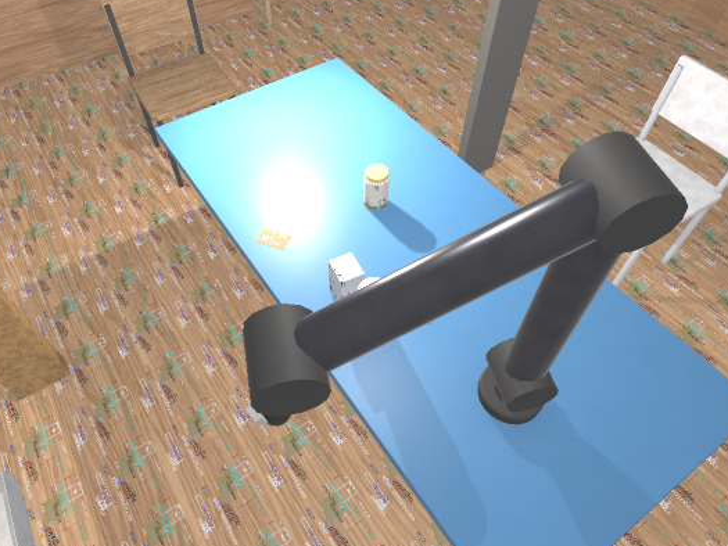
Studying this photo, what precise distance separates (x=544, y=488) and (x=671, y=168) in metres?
1.760

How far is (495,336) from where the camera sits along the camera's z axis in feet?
4.252

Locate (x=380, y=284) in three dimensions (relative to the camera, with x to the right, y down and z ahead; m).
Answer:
(0.021, 0.015, 0.706)

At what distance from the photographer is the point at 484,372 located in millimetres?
1201

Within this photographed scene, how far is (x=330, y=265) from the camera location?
1.270 m

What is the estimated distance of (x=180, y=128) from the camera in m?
1.737

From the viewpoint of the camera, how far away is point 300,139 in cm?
171.4

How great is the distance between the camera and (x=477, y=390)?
3.949ft

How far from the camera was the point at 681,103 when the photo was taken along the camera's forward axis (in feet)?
7.208

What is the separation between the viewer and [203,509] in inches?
73.96

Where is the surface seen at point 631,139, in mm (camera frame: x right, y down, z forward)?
(339, -170, 698)

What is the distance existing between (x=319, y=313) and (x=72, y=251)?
2297mm

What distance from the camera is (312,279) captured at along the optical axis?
138.3 cm

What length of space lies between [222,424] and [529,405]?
1335 millimetres

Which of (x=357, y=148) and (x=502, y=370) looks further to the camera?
(x=357, y=148)

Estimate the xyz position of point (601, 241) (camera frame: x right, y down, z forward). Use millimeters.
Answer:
(293, -39, 681)

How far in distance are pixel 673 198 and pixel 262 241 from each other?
3.380ft

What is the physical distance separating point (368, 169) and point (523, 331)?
67.6 cm

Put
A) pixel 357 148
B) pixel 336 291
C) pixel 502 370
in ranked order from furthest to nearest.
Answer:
pixel 357 148 > pixel 336 291 > pixel 502 370

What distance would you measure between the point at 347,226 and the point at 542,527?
0.853m

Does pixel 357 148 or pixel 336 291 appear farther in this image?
pixel 357 148

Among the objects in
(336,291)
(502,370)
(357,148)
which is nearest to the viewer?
(502,370)
